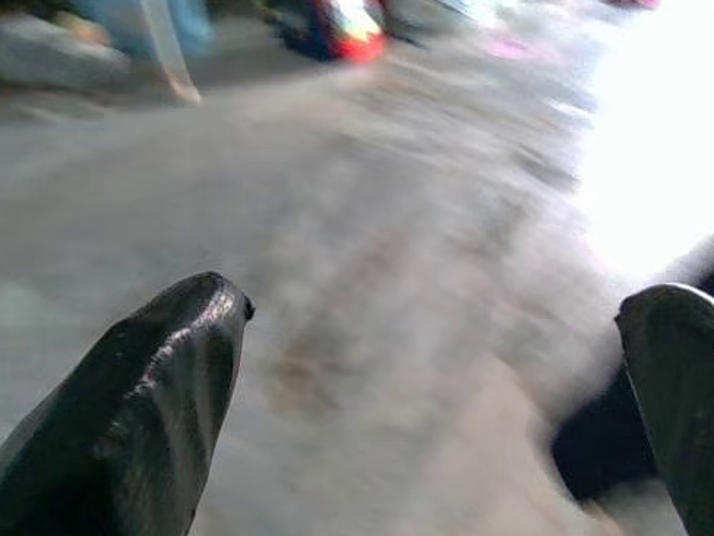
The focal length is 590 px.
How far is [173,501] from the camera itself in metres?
0.077

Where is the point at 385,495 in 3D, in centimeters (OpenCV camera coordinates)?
(3.9, 31.1, 81.1)

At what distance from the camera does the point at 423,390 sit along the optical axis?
3.013ft

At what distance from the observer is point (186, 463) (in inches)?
3.07

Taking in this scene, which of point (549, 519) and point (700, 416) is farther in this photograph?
point (549, 519)

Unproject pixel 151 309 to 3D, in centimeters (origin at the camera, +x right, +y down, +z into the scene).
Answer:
(-2.8, 0.6, 8.3)

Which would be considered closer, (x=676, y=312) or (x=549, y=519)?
(x=676, y=312)

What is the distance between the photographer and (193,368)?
0.256 feet

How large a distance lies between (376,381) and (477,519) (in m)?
0.251

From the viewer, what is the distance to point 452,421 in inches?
34.74

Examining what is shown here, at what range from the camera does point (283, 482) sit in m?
0.827

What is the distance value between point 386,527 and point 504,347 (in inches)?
13.90

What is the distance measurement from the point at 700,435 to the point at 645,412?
16 millimetres

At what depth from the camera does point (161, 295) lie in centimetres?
9.0

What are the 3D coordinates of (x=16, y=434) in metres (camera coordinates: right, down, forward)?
(-0.036, 0.017, 0.064)

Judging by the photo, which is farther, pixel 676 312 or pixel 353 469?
pixel 353 469

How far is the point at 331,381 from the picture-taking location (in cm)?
93.2

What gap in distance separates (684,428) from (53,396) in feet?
0.263

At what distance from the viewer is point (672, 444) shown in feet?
0.274

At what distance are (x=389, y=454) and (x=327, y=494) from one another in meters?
0.104

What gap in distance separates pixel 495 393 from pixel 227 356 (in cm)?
87.6
